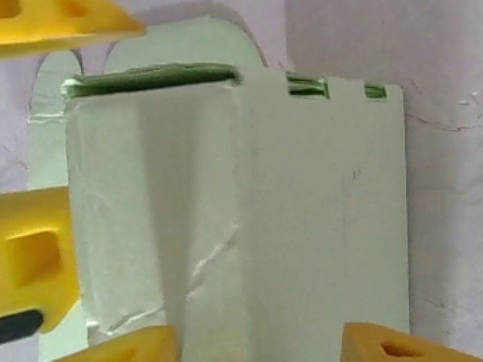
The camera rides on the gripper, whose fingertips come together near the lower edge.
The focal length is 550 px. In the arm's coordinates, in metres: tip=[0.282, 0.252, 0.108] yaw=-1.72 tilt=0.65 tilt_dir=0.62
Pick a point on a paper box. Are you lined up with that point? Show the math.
Paper box: at (270, 217)
Going straight down, the gripper lands at: (258, 355)
Gap right in the image ≈ 0.002 m
Gap up in the image ≈ 0.022 m
Image right, in the arm's axes = (cos(yaw), sin(yaw)) = (cos(-1.72), sin(-1.72)) = (-0.149, -0.989)
Image up, in the arm's axes = (-sin(yaw), cos(yaw)) = (0.989, -0.149)
Move = gap right · image right + gap up · image up = 0.002 · (-0.149, -0.989) + 0.022 · (0.989, -0.149) = (0.021, -0.005) m
Target = tip + move = (0.282, 0.252) + (0.021, -0.005) = (0.303, 0.247) m
Distance to move = √(0.021² + (-0.005)²) = 0.022 m
Lined up (within 0.02 m)? 0.022 ≥ 0.02, so no
